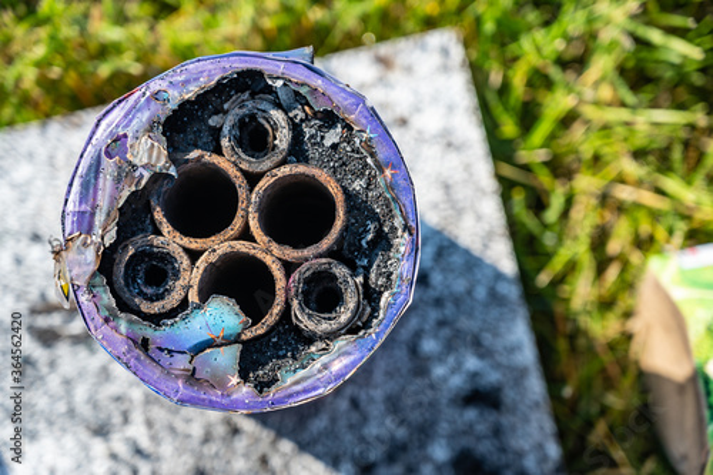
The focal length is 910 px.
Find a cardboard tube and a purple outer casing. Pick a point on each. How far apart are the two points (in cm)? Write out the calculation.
Cardboard tube: pixel (203, 203), depth ≈ 28.2 cm
Purple outer casing: pixel (109, 198), depth ≈ 24.8 cm
Difference in the image plane ≈ 2.0 cm
Depth difference = 28.2 − 24.8 = 3.4 cm
Distance = √(difference in the image plane² + depth difference²) = √(2.0² + 3.4²) = 3.9 cm
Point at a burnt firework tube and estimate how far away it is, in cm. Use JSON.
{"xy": [241, 231], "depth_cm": 25.5}
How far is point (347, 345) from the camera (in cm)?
24.2
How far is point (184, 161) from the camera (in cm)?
25.5
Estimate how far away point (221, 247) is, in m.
0.250
